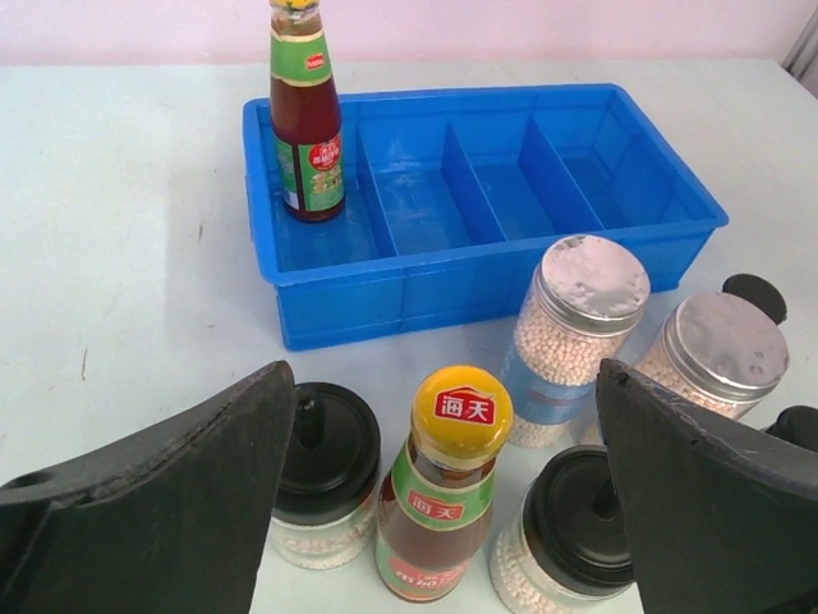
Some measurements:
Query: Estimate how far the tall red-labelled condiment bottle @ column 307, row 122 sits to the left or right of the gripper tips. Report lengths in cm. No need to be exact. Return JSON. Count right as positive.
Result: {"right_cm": -10}
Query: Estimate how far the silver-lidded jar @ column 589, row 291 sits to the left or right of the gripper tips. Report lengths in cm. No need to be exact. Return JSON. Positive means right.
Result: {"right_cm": 7}
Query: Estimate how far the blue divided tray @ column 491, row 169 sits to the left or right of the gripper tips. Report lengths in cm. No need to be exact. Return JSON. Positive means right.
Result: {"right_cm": 4}
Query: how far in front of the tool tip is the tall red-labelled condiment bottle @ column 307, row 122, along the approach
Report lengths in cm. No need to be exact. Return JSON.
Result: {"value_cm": 27}
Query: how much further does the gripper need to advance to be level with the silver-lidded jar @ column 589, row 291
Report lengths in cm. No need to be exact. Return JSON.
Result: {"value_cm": 10}
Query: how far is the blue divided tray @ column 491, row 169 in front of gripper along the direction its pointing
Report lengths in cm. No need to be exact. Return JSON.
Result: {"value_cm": 38}
